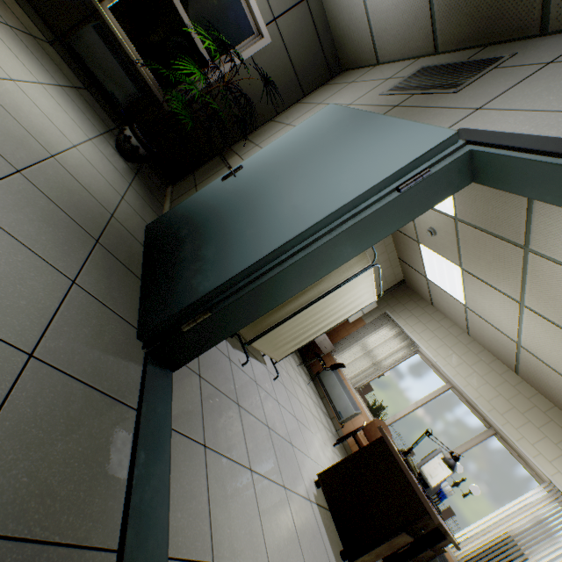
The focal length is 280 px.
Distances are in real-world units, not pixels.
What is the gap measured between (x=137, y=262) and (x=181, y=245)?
401mm

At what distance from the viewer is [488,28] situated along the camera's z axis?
222 cm

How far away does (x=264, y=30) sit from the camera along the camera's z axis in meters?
3.82

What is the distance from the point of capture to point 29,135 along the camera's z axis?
1795 mm

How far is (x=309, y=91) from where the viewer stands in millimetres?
4379

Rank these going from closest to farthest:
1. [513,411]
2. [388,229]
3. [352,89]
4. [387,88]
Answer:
[388,229]
[387,88]
[352,89]
[513,411]

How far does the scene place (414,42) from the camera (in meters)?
2.91

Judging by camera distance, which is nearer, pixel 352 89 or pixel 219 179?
pixel 219 179

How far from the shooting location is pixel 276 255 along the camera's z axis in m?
1.52

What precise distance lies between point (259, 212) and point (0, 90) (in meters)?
1.83

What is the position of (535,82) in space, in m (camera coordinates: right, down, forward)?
(1.46, -1.13, 1.61)

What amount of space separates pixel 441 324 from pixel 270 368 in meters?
4.31

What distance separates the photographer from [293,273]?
154 cm

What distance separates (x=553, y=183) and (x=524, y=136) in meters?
0.28

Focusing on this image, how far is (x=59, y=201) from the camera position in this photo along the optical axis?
1.68 meters

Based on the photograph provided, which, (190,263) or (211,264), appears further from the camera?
(190,263)

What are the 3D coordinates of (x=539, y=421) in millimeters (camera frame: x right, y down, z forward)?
(4016, 2188, 4363)

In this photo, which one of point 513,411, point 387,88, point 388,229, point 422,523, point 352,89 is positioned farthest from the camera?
point 513,411

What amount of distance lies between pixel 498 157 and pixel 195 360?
7.08 ft

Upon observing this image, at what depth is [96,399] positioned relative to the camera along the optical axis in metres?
1.13

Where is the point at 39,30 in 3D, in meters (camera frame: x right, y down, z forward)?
(-2.78, -2.89, 3.23)

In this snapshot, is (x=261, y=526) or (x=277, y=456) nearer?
(x=261, y=526)

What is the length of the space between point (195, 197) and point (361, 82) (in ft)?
8.38
